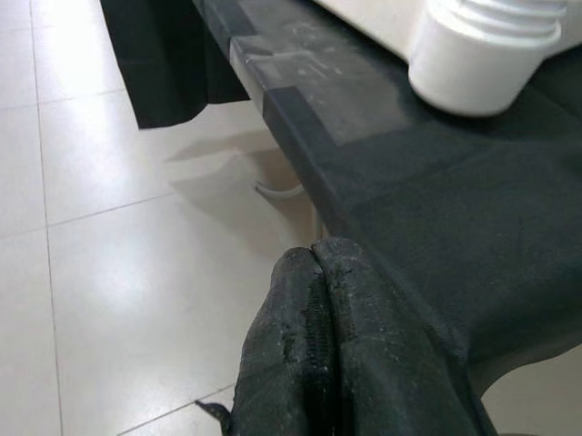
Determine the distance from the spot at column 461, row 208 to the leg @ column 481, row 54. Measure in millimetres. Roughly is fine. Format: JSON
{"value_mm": 83}
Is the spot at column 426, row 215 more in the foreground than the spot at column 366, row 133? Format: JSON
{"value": true}
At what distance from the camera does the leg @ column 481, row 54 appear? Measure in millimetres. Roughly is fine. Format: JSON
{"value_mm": 192}
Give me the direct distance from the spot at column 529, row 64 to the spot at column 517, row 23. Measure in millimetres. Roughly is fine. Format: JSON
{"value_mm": 29}
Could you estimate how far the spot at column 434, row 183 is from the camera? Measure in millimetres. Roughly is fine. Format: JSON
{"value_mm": 193}
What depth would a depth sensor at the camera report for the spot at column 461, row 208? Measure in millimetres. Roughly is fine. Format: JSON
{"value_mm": 182}
